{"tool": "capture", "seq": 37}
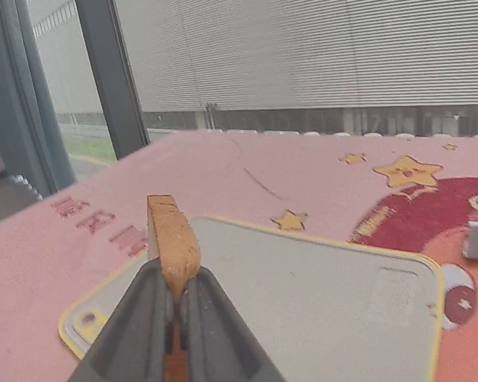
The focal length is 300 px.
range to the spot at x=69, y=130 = 183.7 centimetres
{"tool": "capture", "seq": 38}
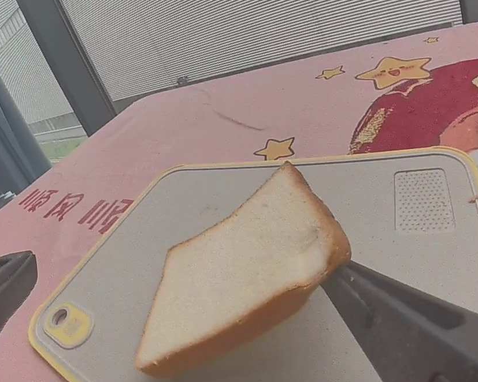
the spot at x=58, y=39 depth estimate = 103.3 centimetres
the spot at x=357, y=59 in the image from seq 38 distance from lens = 35.9 centimetres
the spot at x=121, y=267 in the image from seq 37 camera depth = 29.6 centimetres
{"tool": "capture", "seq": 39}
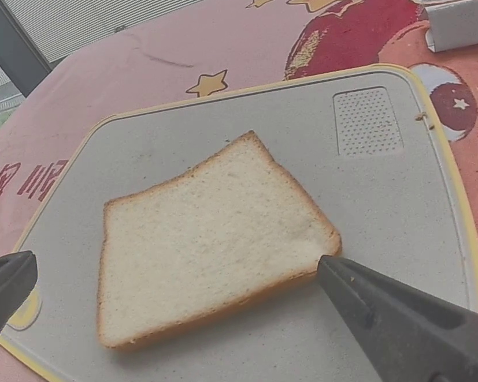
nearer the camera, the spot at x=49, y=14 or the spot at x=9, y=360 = the spot at x=9, y=360
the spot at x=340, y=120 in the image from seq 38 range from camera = 27.0 centimetres
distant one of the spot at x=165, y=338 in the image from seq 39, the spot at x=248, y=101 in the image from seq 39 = the spot at x=248, y=101 in the image from seq 39
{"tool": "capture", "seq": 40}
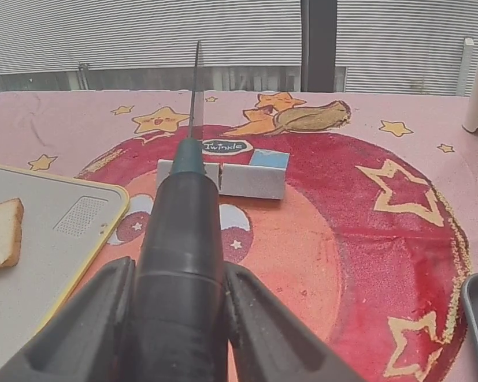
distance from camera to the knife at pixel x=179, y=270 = 7.4 centimetres
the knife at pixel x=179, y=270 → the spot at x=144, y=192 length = 22.1 centimetres
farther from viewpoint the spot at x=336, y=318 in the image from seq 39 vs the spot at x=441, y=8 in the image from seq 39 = the spot at x=441, y=8 in the image from seq 39
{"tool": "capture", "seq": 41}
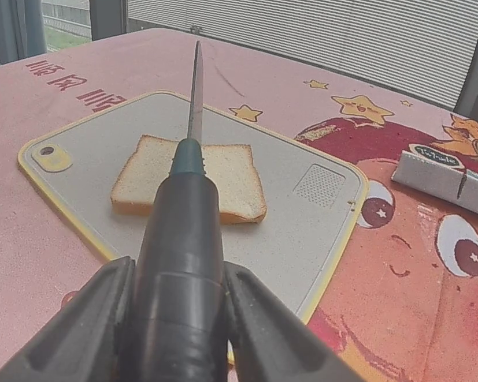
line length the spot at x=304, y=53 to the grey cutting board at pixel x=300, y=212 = 84.4 centimetres
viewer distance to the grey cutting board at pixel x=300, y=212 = 22.7 centimetres
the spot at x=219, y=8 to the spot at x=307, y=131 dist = 89.0 centimetres
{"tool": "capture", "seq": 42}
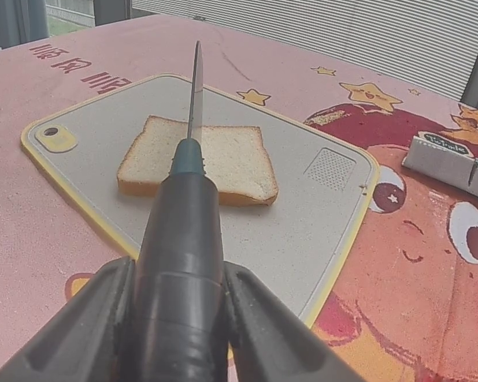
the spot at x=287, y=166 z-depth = 23.9 centimetres
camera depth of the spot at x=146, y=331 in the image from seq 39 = 11.4 centimetres
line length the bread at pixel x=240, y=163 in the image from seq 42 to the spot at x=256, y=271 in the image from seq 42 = 7.7 centimetres
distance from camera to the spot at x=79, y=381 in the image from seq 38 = 14.2 centimetres
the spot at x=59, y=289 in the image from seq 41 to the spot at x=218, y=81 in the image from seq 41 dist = 33.1 centimetres
